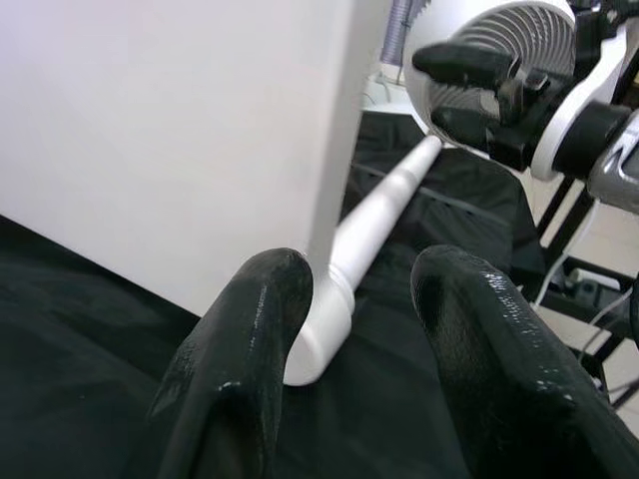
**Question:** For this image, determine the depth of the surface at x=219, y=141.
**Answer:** 180 millimetres from the camera.

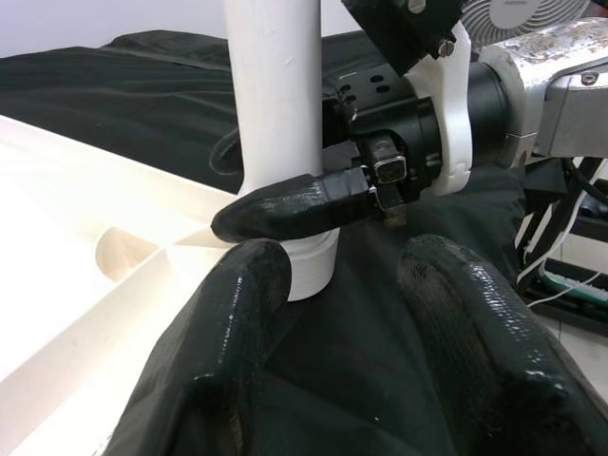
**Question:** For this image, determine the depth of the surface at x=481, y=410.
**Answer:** 62 millimetres from the camera.

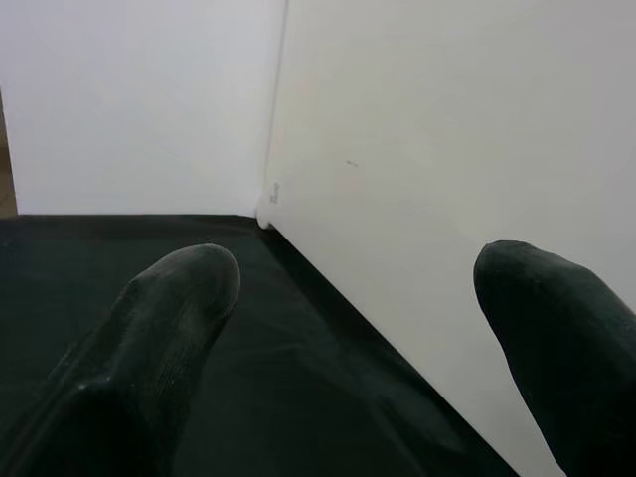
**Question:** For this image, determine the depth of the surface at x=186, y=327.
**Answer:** 70 millimetres from the camera.

